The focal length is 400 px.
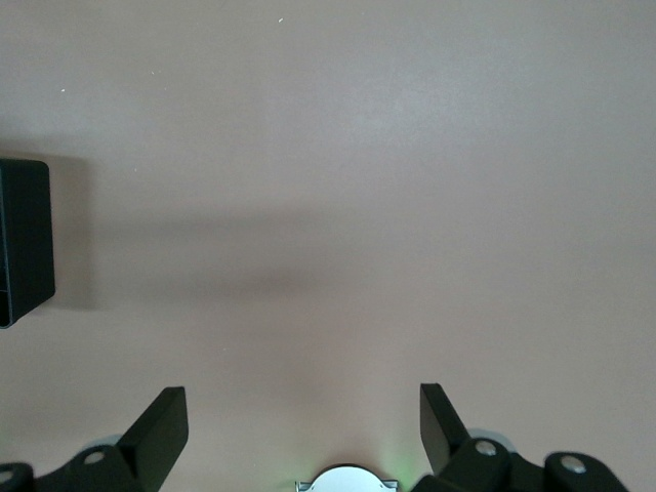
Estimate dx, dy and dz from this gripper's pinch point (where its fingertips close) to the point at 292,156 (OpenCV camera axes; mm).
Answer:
(-46, -197, 434)

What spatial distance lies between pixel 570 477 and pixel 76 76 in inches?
28.33

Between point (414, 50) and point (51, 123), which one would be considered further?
point (51, 123)

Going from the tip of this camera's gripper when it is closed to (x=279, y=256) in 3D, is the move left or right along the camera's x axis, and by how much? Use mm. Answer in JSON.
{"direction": "left", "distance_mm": 71}

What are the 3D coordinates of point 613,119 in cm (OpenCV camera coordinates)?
(41.1, -18.7, 57.1)

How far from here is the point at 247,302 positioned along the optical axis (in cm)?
65.7

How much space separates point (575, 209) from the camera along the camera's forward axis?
604 millimetres

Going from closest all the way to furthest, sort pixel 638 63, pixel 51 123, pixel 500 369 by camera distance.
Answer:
pixel 638 63
pixel 51 123
pixel 500 369

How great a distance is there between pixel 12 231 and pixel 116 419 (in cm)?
38.8

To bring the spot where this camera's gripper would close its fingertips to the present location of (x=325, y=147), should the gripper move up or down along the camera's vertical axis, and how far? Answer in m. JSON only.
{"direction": "up", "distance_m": 0.210}

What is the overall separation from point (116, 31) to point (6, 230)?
31.6cm

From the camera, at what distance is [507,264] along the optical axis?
0.628 metres

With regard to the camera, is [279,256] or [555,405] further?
[555,405]

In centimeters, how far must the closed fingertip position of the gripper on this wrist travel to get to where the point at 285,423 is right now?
60.9

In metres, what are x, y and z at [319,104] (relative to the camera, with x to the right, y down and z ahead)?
(-0.017, -0.210, 0.579)

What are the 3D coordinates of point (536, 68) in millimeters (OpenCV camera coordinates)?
(293, -255, 558)

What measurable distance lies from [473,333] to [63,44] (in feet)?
2.519

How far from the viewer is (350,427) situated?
709 mm

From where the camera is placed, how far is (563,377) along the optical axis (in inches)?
26.44

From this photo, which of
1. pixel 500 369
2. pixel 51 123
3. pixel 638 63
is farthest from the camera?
pixel 500 369

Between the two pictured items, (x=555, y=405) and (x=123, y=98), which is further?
(x=555, y=405)

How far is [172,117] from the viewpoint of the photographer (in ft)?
1.933

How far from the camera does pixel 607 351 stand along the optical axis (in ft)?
2.156

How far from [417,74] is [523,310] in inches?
16.00

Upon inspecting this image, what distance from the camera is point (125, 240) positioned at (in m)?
0.638

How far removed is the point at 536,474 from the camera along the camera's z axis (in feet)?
0.328

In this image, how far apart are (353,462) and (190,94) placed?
0.685m
